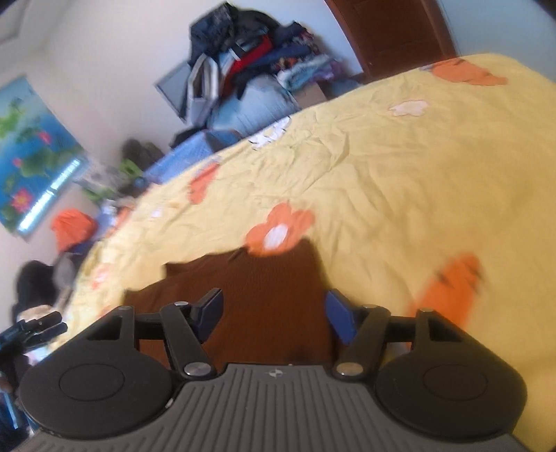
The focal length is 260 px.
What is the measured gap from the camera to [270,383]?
5.2cm

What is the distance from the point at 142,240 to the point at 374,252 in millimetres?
518

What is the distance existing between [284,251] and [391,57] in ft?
7.399

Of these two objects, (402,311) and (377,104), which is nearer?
(402,311)

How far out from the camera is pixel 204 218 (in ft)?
1.415

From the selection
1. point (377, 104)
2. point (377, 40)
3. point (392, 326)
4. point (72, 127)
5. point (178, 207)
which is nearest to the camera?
point (392, 326)

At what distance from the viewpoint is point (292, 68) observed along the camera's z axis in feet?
5.049

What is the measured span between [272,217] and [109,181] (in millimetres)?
2422

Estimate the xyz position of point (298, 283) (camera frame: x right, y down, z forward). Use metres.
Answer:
(0.021, 0.045, 0.227)

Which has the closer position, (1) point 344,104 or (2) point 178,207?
(1) point 344,104

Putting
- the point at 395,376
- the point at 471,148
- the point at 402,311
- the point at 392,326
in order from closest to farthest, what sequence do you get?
the point at 395,376 → the point at 392,326 → the point at 402,311 → the point at 471,148

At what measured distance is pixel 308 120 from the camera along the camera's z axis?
17.99 inches

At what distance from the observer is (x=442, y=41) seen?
30.29 inches

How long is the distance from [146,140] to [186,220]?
2642mm

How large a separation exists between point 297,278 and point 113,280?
49.1 cm

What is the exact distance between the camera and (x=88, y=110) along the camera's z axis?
7.030 ft

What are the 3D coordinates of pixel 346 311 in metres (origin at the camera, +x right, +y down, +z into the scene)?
(0.030, 0.032, 0.100)

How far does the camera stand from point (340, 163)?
12.47 inches

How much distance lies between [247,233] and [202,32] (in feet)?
6.310

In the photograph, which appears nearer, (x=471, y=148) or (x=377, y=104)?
(x=471, y=148)

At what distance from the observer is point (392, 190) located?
238 millimetres

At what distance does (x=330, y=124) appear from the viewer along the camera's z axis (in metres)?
0.400

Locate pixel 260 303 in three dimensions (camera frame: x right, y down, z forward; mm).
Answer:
(-13, 66, 237)
